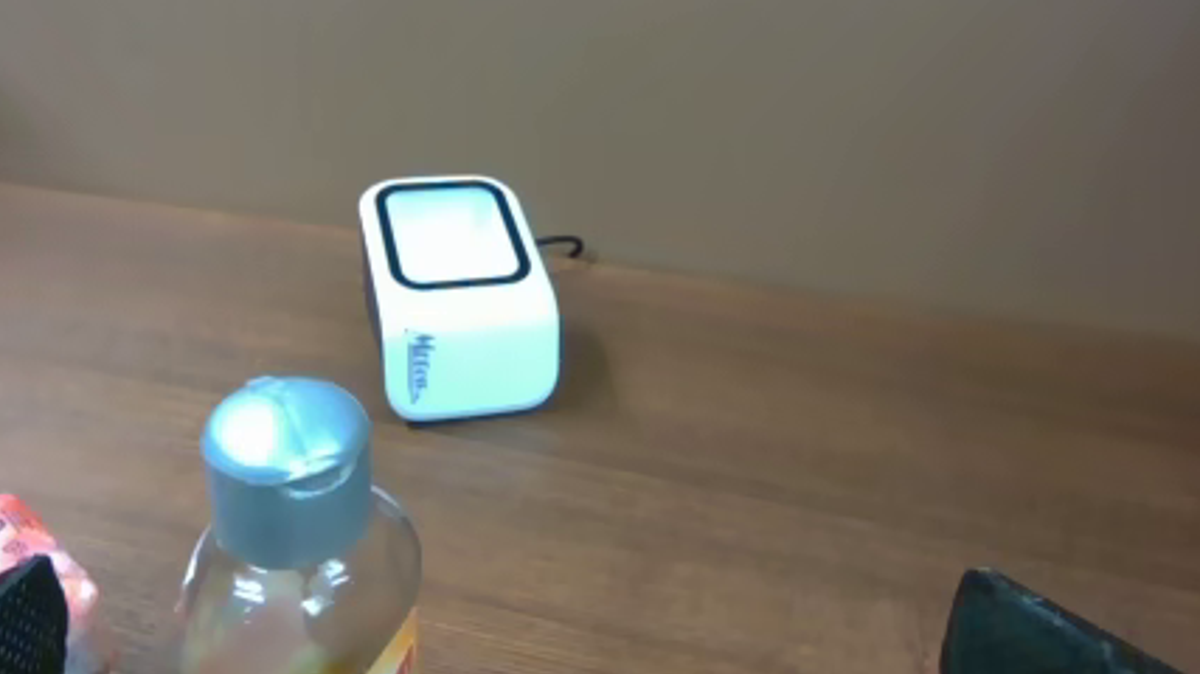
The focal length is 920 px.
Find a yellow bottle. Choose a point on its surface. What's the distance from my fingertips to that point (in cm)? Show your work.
Where the fingertips would meet: at (503, 613), depth ≈ 9.5 cm
Yellow bottle: at (304, 565), depth ≈ 17.1 cm
Ahead = object depth - fingertip depth = 17.1 - 9.5 = 7.6 cm
Right of the fingertips ≈ -3.7 cm
Down from the fingertips ≈ 1.9 cm
Distance = √(ahead² + right² + down²) = √(7.6² + (-3.7)² + 1.9²) = 8.7 cm
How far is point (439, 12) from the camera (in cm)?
60.0
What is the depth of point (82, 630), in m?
0.195
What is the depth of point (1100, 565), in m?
0.382
